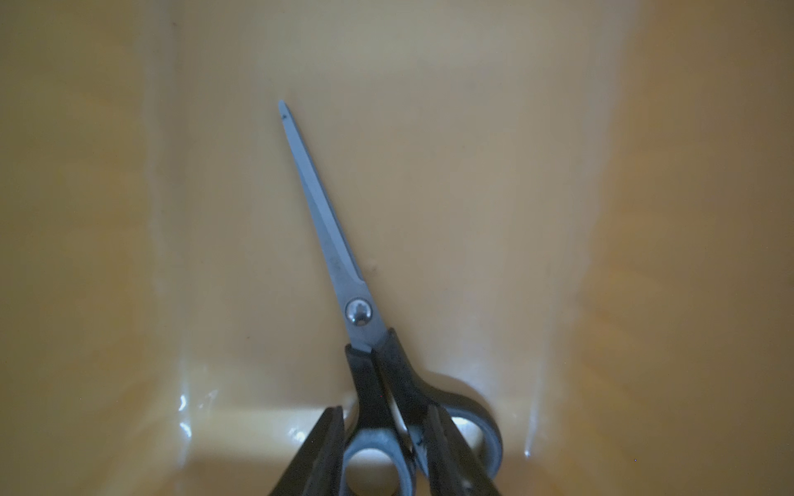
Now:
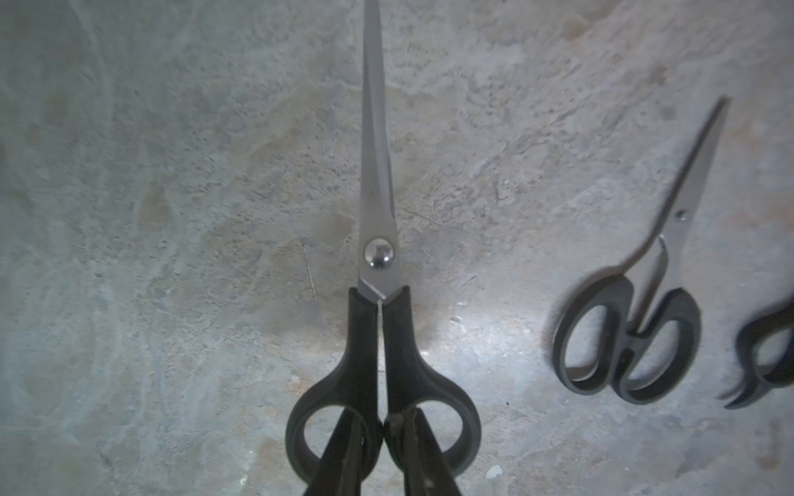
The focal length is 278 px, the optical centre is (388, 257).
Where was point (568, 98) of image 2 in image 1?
out of view
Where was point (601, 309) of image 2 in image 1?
out of view
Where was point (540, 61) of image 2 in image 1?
out of view
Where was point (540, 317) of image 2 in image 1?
out of view
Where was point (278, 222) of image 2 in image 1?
out of view
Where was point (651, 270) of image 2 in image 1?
out of view
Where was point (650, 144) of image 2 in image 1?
out of view
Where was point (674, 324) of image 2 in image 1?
out of view
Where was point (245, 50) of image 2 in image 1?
out of view
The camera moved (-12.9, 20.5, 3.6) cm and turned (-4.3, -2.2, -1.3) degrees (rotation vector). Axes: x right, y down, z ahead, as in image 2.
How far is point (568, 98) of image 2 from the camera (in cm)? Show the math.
Same point in image 1: out of view, so can't triangulate
Estimated depth: about 10.1 cm
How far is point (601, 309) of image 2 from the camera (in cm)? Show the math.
Same point in image 1: out of view, so can't triangulate
Estimated depth: about 12.1 cm
